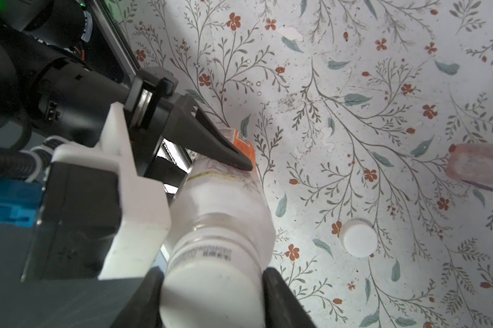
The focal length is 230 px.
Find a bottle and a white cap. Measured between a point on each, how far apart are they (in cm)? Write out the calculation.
Bottle: at (221, 236), depth ≈ 9.1 cm
White cap: at (357, 235), depth ≈ 27.5 cm
Difference across the image ≈ 18.2 cm
Depth difference = 27.5 - 9.1 = 18.4 cm
Distance = √(difference across the image² + depth difference²) = √(18.2² + 18.4²) = 25.9 cm
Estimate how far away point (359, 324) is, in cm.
29.0
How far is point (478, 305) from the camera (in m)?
0.273
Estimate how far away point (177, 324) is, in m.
0.082
